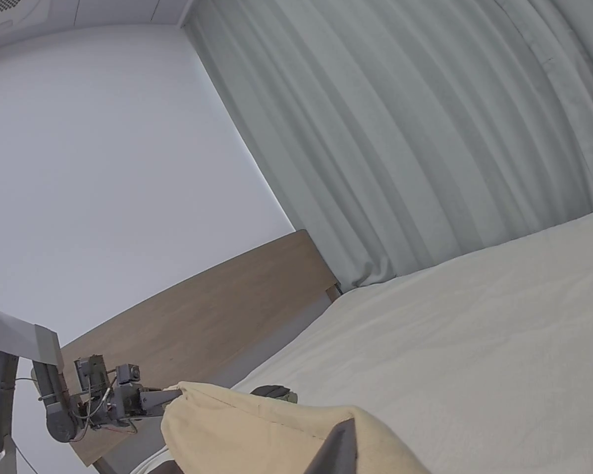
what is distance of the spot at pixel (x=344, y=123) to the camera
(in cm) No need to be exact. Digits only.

126

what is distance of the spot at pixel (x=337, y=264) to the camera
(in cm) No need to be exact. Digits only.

145

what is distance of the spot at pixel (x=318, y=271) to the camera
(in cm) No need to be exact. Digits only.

151

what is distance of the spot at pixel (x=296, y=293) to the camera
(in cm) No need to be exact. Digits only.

137

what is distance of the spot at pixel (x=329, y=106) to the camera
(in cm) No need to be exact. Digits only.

127

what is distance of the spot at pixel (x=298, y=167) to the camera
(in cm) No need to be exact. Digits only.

148

